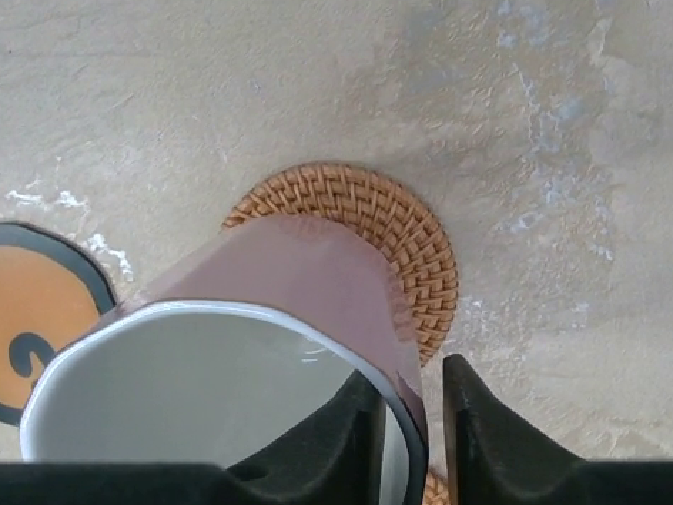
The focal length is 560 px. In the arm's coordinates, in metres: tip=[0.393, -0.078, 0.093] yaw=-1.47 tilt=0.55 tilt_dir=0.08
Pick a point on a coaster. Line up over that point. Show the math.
Coaster: at (30, 291)
Where the gripper would land: (414, 365)
Gap right in the picture ≈ -0.154 m
Gap up in the picture ≈ -0.004 m
Picture right, in the arm's axes = (cos(yaw), sin(yaw)) = (cos(-1.47), sin(-1.47)) = (0.101, -0.995)
Picture up, in the arm's axes = (-sin(yaw), cos(yaw)) = (0.995, 0.101)
Move = gap right · picture right + gap up · picture up = -0.154 · (0.101, -0.995) + (-0.004) · (0.995, 0.101) = (-0.020, 0.153) m
New position = tip + move = (0.393, -0.078) + (-0.020, 0.153) = (0.373, 0.075) m
Distance to move = √((-0.020)² + 0.153²) = 0.154 m
Lined up already (within 0.02 m)? 0.154 ≥ 0.02, so no
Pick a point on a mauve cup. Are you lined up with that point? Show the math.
Mauve cup: at (245, 337)
Where the gripper would land: (414, 365)
Gap right in the picture ≈ -0.060 m
Gap up in the picture ≈ -0.012 m (as if seen from straight overhead; perspective puts the point's pixel above the landing spot)
Picture right, in the arm's axes = (cos(yaw), sin(yaw)) = (cos(-1.47), sin(-1.47)) = (0.101, -0.995)
Picture up, in the arm's axes = (-sin(yaw), cos(yaw)) = (0.995, 0.101)
Move = gap right · picture right + gap up · picture up = -0.060 · (0.101, -0.995) + (-0.012) · (0.995, 0.101) = (-0.018, 0.058) m
New position = tip + move = (0.393, -0.078) + (-0.018, 0.058) = (0.375, -0.020) m
Distance to move = √((-0.018)² + 0.058²) = 0.061 m
Lined up (within 0.02 m)? 0.061 ≥ 0.02, so no
